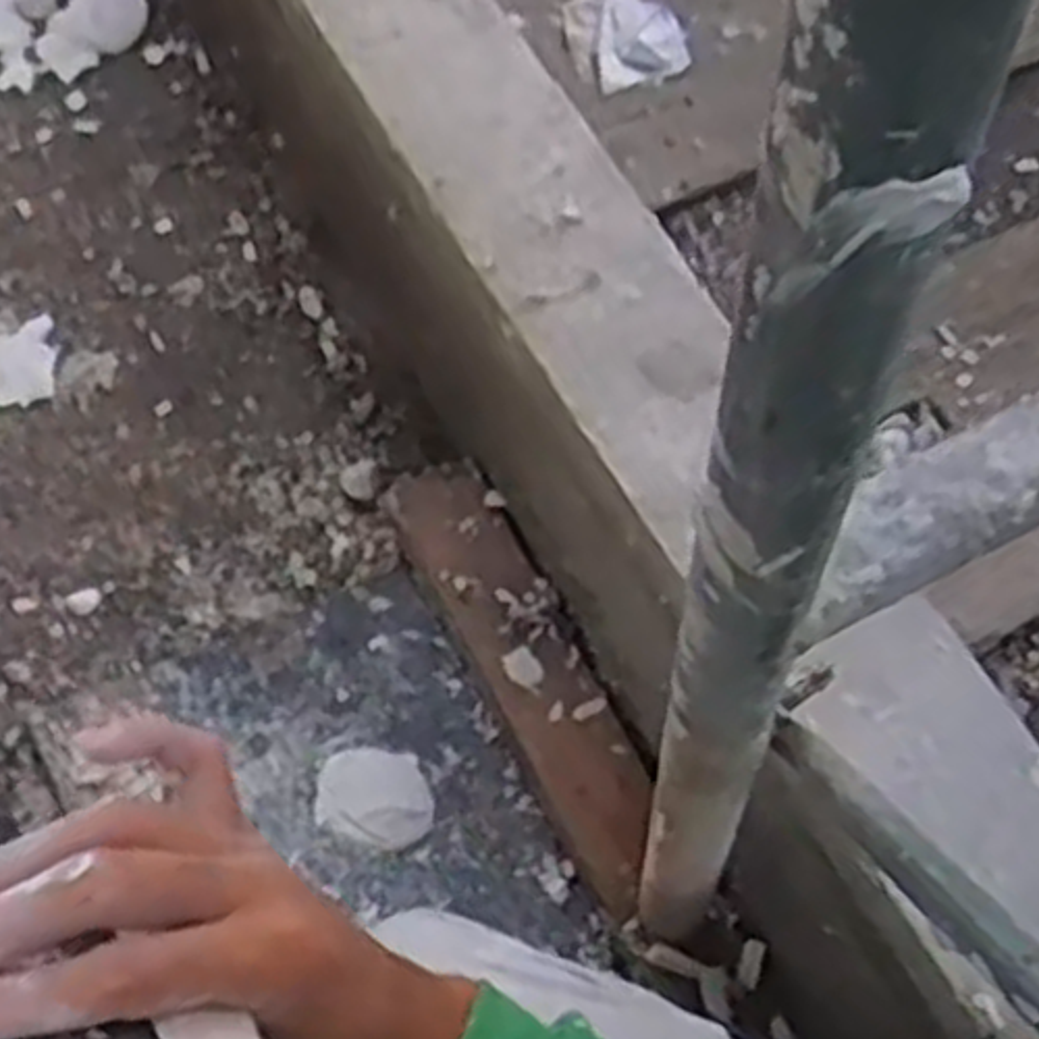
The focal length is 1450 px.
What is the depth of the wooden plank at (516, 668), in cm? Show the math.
Edge pixels: (397, 478), (633, 912)
True span ≈ 33.2 cm
Span in the image = √((633 − 397)² + (912 − 478)²) = 494 px
Depth = focal length × true span ÷ span in the image = 1450 × 33.2 ÷ 494 = 97.4 cm
